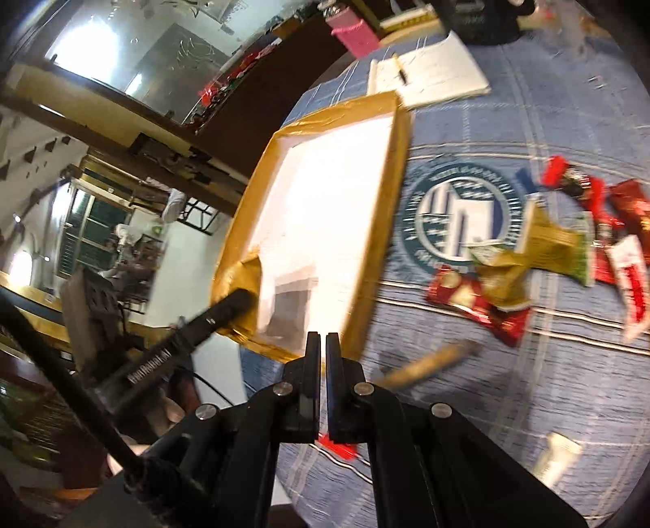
How far do you reckon the blurred brown stick near (x=426, y=364) is from the tray near (x=382, y=227) (centimeters)? Answer: 11.4 centimeters
How far do you reckon the spot at (x=154, y=312) is from the spot at (x=376, y=150) (centimeters)? Answer: 393.3 centimeters
How far do you reckon the spot at (x=532, y=250) is from the spot at (x=207, y=281) (centimeters)? Answer: 237.0 centimeters
How far do you reckon the spot at (x=215, y=105) is from the spot at (x=171, y=270) (centimeters)? Answer: 278.7 centimeters
Estimate the distance between the camera and the blurred brown stick near (x=426, y=364). Answer in centimeters. Answer: 13.3 centimeters
Find the depth of the spot at (x=376, y=150). Answer in centimeters. Answer: 26.0 centimeters
is the spot at (x=207, y=281) more distant from the lens than the tray near (x=382, y=227)
(Y/N) Answer: Y
The spot at (x=171, y=270) — depth (centimeters)? Answer: 310.6 centimeters
